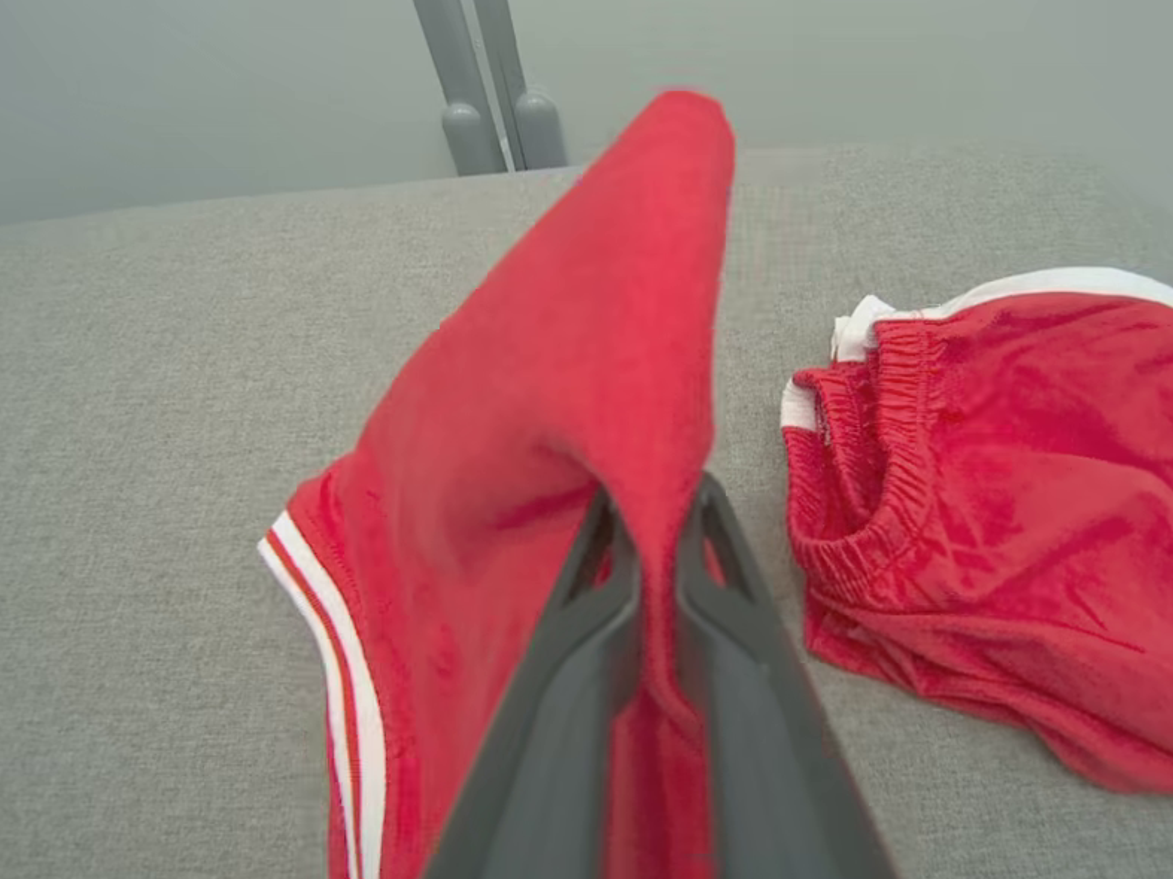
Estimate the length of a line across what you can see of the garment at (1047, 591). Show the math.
Real span ≈ 16.3 cm
Endpoints: (1000, 282), (1074, 768)
Apparent span = √((1074 − 1000)² + (768 − 282)²) = 492 px
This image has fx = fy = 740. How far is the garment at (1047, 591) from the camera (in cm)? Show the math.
Distance = focal length × real span ÷ apparent span = 740 × 16.3 ÷ 492 = 24.5 cm
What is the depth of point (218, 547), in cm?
28.4
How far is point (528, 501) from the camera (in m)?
0.14
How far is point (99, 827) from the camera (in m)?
0.23
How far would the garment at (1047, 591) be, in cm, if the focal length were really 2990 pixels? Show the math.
Distance = focal length × real span ÷ apparent span = 2990 × 16.3 ÷ 492 = 99.1 cm
